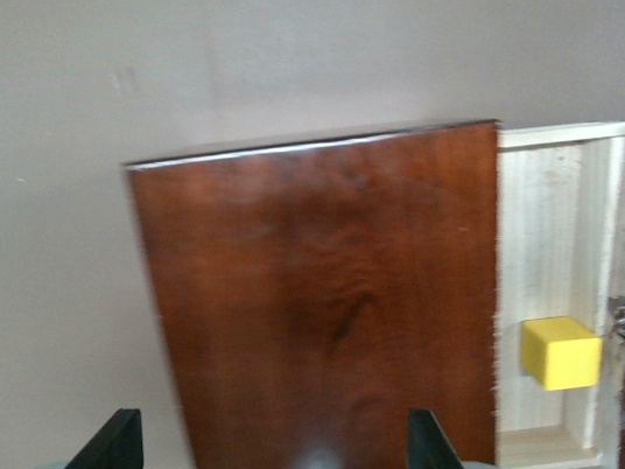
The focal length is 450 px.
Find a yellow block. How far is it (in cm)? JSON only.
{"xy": [561, 352], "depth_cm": 39.5}
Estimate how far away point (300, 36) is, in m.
0.468
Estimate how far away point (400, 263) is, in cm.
32.3
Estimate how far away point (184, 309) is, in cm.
33.1
